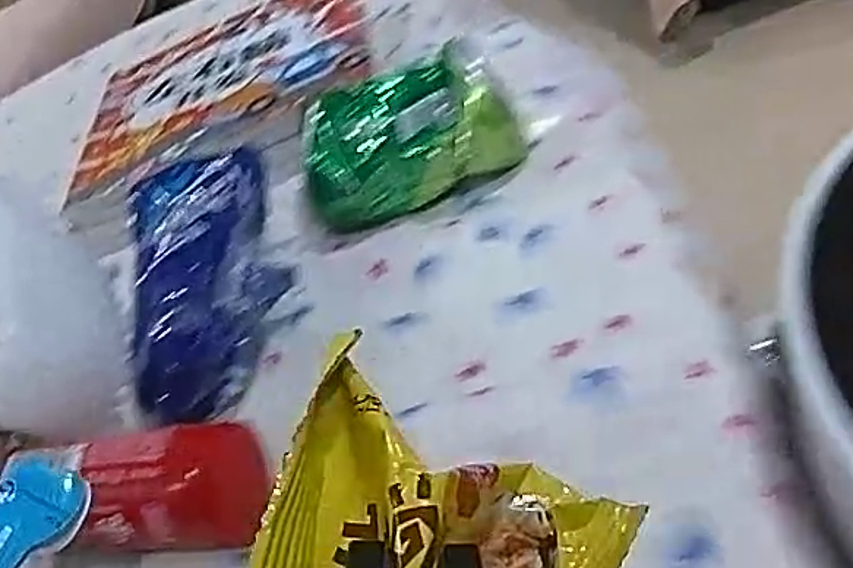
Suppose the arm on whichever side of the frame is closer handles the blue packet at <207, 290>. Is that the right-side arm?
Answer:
no
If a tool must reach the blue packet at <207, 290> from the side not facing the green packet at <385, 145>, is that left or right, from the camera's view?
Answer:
left
